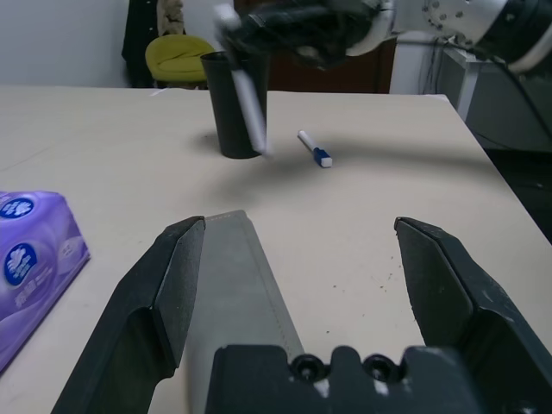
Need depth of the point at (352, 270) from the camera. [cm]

25.1 centimetres.

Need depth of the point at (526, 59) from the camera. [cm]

29.5 centimetres.

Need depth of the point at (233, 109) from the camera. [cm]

39.2 centimetres.

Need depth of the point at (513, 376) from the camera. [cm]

6.8 centimetres.

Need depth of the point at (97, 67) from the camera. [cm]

190.8 centimetres.

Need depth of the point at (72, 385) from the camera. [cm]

6.1 centimetres.

